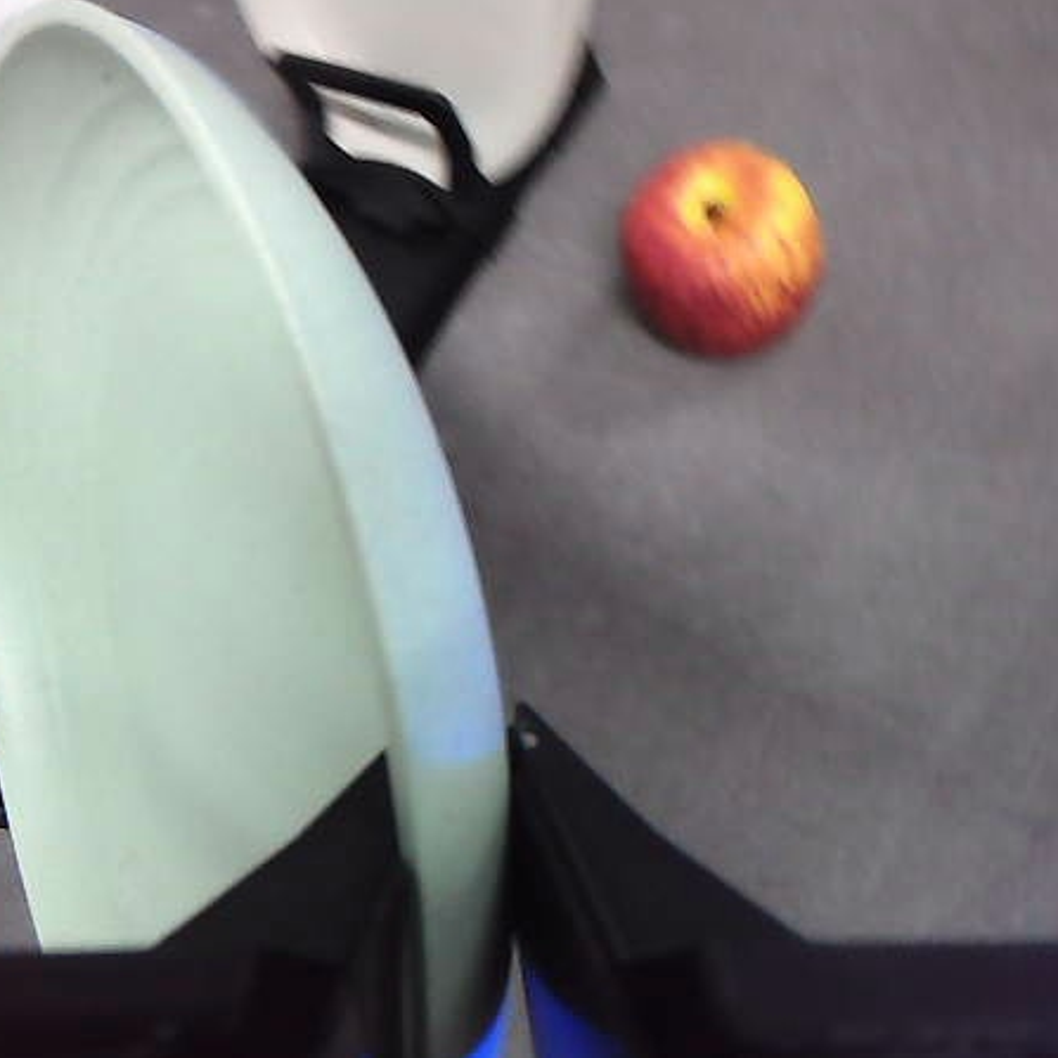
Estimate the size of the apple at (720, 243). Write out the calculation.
Physical size ≈ 7.8 cm
Edges: (676, 154), (769, 341)
Size in pixels = √((769 − 676)² + (341 − 154)²) = 209 px
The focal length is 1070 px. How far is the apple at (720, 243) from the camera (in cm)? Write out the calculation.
Distance = focal length × physical size / size in pixels = 1070 × 7.8 / 209 = 39.9 cm
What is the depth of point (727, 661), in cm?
39.0
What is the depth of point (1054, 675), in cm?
34.3
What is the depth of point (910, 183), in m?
0.43
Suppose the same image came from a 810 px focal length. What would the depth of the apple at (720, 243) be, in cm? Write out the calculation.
Distance = focal length × physical size / size in pixels = 810 × 7.8 / 209 = 30.2 cm
